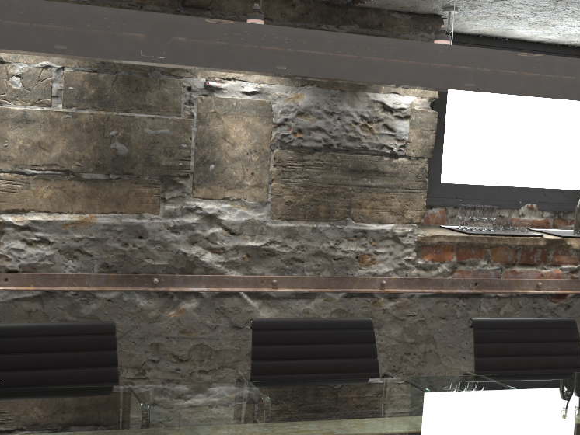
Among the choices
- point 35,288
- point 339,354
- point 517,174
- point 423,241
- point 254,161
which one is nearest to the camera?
point 339,354

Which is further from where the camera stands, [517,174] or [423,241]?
[517,174]

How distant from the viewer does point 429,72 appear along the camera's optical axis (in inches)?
68.5

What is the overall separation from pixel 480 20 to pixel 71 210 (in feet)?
7.18

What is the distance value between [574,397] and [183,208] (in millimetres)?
1726

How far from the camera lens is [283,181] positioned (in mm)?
3255

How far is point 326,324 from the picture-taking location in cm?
256

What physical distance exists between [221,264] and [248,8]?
1.19 m

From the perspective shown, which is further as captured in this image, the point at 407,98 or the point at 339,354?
the point at 407,98

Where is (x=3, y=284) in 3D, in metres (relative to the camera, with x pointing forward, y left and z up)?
(2.89, 1.22, -0.29)

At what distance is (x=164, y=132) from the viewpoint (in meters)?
3.05

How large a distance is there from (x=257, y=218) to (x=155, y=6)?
1069 mm

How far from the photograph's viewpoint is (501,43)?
395 cm

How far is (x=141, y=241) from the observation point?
3073 mm

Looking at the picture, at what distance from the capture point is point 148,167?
9.99 ft

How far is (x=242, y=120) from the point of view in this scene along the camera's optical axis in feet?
10.4

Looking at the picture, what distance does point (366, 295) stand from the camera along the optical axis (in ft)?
11.3

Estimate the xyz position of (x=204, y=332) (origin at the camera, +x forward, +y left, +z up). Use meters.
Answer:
(3.22, 0.40, -0.53)

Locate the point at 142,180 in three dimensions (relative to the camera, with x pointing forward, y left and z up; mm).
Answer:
(3050, 660, 165)

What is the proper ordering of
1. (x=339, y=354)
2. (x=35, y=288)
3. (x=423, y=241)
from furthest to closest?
1. (x=423, y=241)
2. (x=35, y=288)
3. (x=339, y=354)

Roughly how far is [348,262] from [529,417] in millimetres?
1408

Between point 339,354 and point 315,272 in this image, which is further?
point 315,272

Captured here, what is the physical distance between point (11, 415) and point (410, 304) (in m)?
2.19
